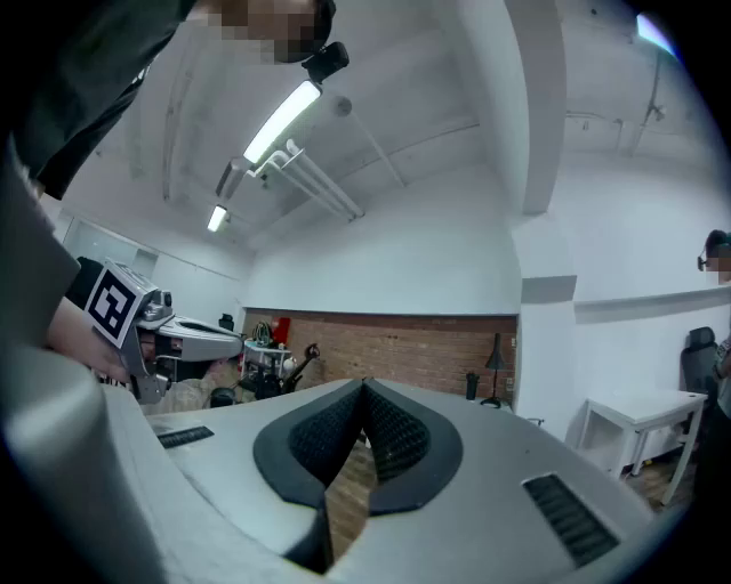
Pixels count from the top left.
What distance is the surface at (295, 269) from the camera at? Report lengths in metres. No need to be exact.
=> 2.9 meters
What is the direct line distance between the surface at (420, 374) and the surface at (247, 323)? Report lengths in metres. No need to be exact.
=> 4.5 meters
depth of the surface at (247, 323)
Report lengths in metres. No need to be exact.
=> 4.0 meters
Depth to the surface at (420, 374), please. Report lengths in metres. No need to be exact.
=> 1.4 meters
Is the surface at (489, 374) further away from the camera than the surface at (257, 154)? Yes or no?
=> no
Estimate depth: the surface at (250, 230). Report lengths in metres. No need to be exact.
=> 3.6 meters
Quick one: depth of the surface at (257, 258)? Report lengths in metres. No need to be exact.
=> 4.5 meters
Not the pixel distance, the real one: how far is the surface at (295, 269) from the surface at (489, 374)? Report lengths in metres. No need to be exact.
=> 3.0 meters
